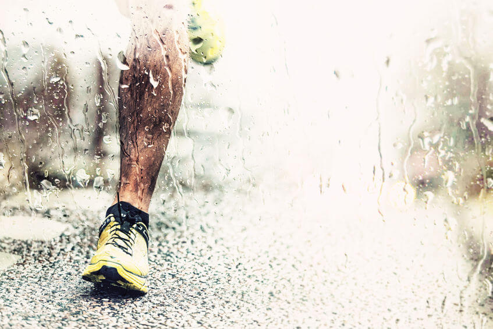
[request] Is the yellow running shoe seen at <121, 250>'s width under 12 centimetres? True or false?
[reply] True
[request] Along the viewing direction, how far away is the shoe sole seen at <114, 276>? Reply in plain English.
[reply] I'd say 94.4 centimetres.
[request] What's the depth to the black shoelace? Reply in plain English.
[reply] Around 104.7 centimetres.
